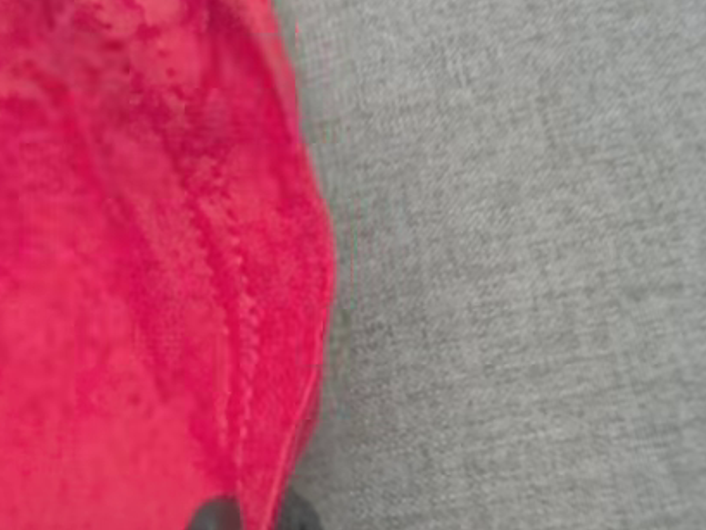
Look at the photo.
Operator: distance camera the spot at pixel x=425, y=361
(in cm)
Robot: Looks like 12.4 cm.
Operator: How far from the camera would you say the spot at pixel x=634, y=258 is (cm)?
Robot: About 12.7 cm.
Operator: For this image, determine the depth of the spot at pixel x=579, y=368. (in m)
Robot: 0.121 m from the camera.
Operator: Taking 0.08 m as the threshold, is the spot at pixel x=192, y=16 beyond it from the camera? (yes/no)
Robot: Yes.
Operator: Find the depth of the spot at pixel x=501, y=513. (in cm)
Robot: Roughly 11.4 cm from the viewpoint.
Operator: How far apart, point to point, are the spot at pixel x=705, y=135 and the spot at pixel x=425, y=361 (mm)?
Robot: roughly 52 mm
